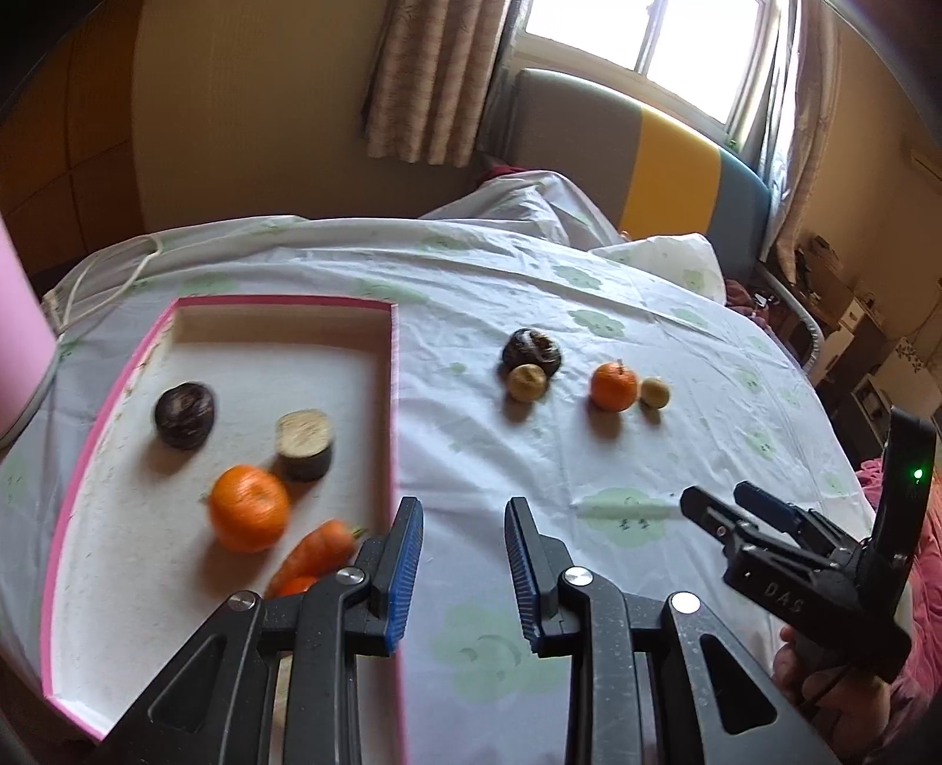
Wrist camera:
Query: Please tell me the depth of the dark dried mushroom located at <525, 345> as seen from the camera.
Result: 267 millimeters
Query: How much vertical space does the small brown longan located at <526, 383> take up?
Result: 20 millimeters
